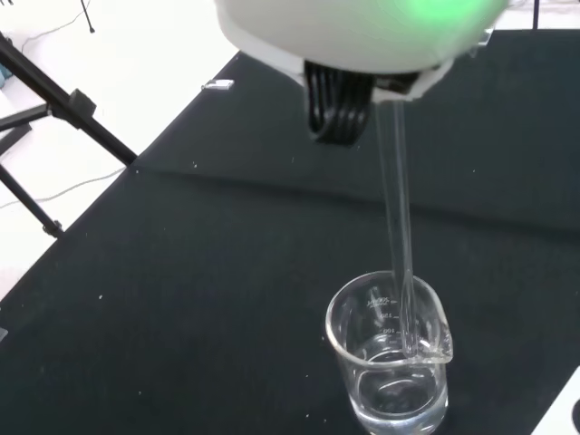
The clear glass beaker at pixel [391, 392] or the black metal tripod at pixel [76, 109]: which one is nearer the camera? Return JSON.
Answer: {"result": "clear glass beaker"}
